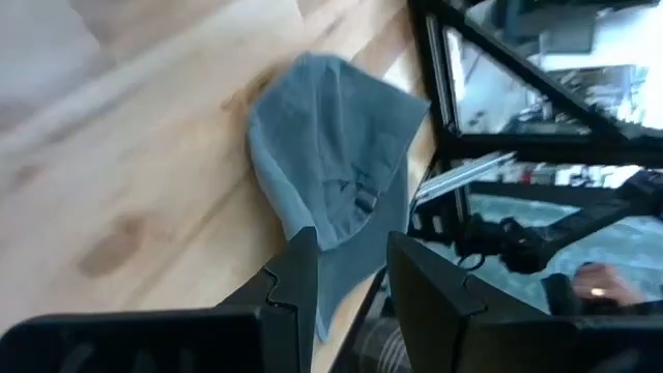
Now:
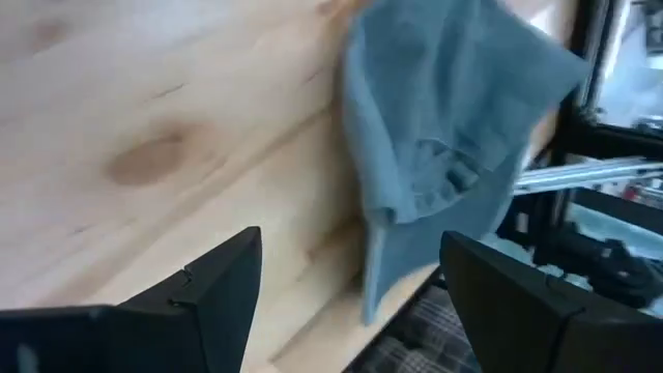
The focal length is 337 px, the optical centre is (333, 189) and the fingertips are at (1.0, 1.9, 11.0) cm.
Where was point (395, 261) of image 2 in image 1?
[334, 283]
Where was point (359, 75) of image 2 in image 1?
[262, 147]
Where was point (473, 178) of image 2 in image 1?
[374, 200]
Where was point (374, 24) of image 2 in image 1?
[266, 108]
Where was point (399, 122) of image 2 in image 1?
[304, 173]
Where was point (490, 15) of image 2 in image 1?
[352, 79]
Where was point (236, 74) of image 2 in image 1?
[170, 169]
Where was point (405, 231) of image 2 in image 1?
[335, 256]
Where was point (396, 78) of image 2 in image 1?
[292, 141]
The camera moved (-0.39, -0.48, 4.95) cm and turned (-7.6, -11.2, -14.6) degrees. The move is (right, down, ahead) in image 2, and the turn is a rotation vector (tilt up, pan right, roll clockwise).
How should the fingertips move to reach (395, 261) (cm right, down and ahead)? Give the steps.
In image 1: (334, 283)
Lens distortion: small
Corrected for the turn = (334, 283) rotated by (7.6, 11.2, 14.6) degrees = (381, 243)
Parallax in y = 243 - 261 = -18 px
Pixels from centre = 243 - 189 = 54 px
Depth = (focal length * move down - pixels from centre * move ahead) / parallax = (337 * (-0.48) - 54 * 4.95) / (-18) = (-161.76 - 267.3) / (-18) = -429.06 / (-18) = 23.8 cm
Right of the camera = (x - centre x) * depth / focal length = (395 - 333) * 23.8 / 337 = 4.4 cm
Down from the camera = (y - centre y) * depth / focal length = (261 - 189) * 23.8 / 337 = 5.1 cm
From the fingertips = (right, down, depth) - fingertips = (4.4, 5.1, 23.8) - (1.0, 1.9, 11.0) = (3.4, 3.2, 12.8) cm
Would the fingertips close on that exact spot? no
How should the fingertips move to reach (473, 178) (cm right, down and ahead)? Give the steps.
In image 1: (374, 200)
Lens distortion: small
Corrected for the turn = (374, 200) rotated by (7.6, 11.2, 14.6) degrees = (444, 174)
Parallax in x = 444 - 473 = -29 px
Pixels from centre = 444 - 333 = 111 px
Depth = (focal length * move right - pixels from centre * move ahead) / parallax = (337 * (-0.39) - 111 * 4.95) / (-29) = (-131.43 - 549.45) / (-29) = -680.88 / (-29) = 23.5 cm
Right of the camera = (x - centre x) * depth / focal length = (473 - 333) * 23.5 / 337 = 9.8 cm
Down from the camera = (y - centre y) * depth / focal length = (178 - 189) * 23.5 / 337 = -0.8 cm
From the fingertips = (right, down, depth) - fingertips = (9.8, -0.8, 23.5) - (1.0, 1.9, 11.0) = (8.8, -2.7, 12.5) cm
Would the fingertips close on that exact spot? no
